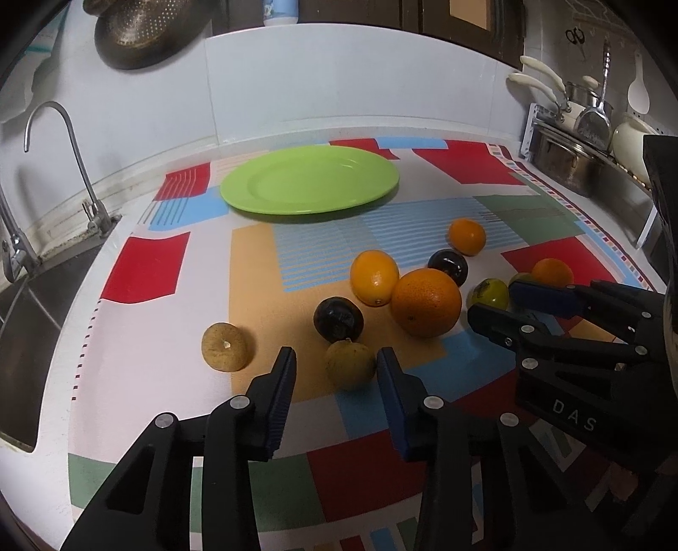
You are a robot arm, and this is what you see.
depth from camera for the rack @ (527, 133)

0.435 m

does the brown round fruit @ (225, 347) exceed 0.09 m in distance from the camera
Yes or no?

Yes

farther from camera: the patterned cloth @ (153, 275) than the small yellow-brown fruit @ (350, 369)? Yes or no?

Yes

How far into the scene is the empty green plate @ (309, 179), counting from the camera?

0.306 m

Is it the case that the spot at (241, 367) is closer to the camera than the spot at (170, 176)? Yes or no?

Yes

